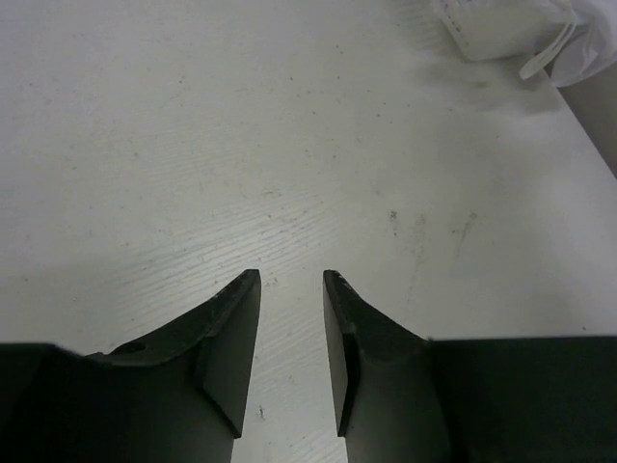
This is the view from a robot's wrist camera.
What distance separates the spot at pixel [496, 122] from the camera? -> Estimated at 44.6 centimetres.
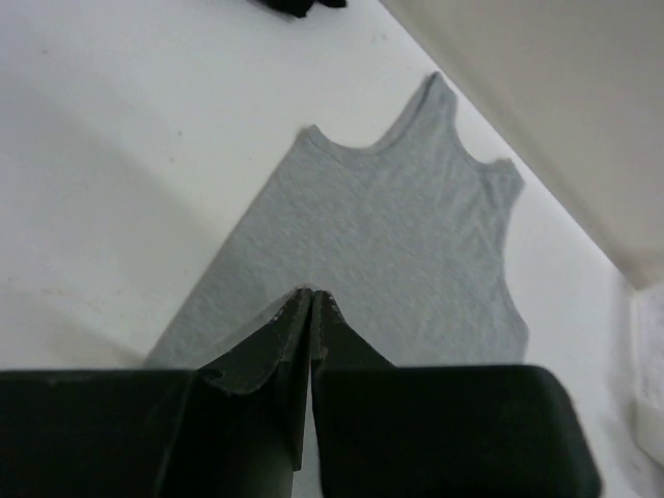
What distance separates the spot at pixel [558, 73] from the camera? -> Estimated at 52.1 centimetres.
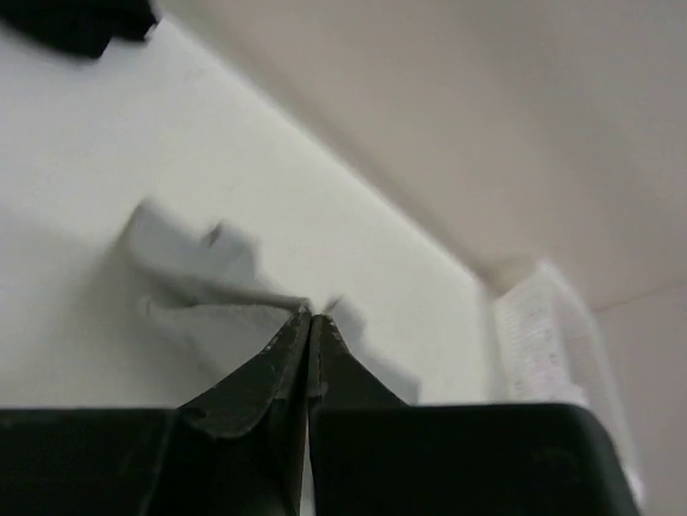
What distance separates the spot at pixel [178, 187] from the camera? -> Estimated at 43.0 centimetres.
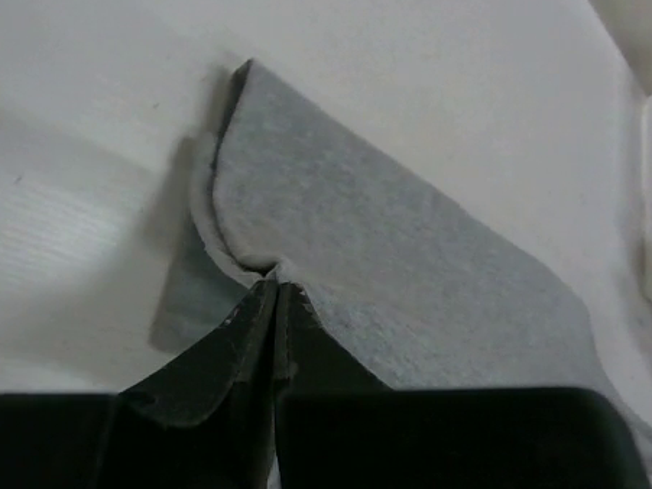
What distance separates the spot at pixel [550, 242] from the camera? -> Estimated at 50.2 centimetres.
